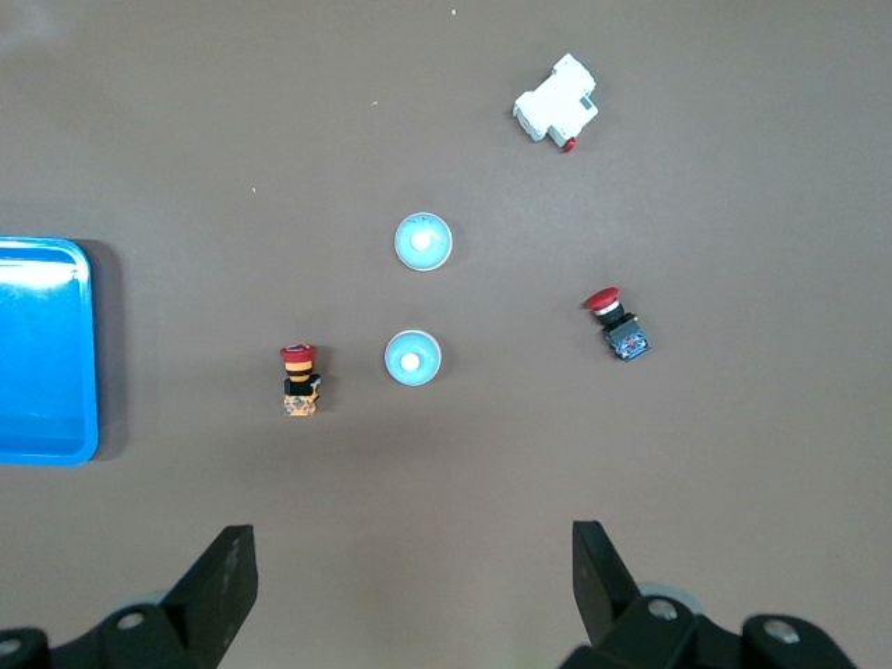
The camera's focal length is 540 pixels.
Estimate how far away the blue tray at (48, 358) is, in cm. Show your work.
Actual size: about 26.3 cm
Edges: (49, 239), (49, 464)
Apparent size = 464 - 239 = 225 px
Depth = focal length * actual size / apparent size = 540 * 26.3 / 225 = 63.1 cm
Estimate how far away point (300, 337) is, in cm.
62.8
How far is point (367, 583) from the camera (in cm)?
66.3
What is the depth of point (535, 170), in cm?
59.5
